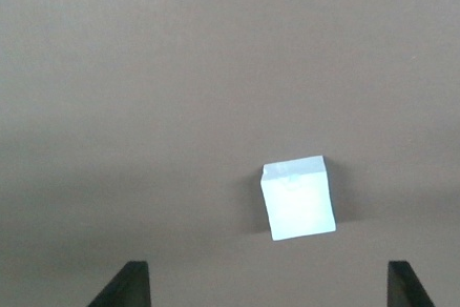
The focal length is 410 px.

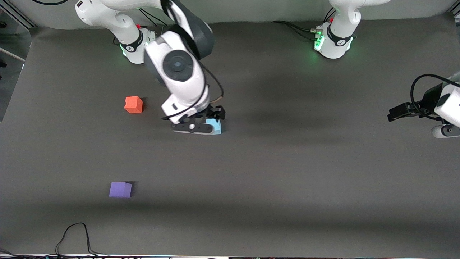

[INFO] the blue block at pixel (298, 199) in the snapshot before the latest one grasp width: 60 mm
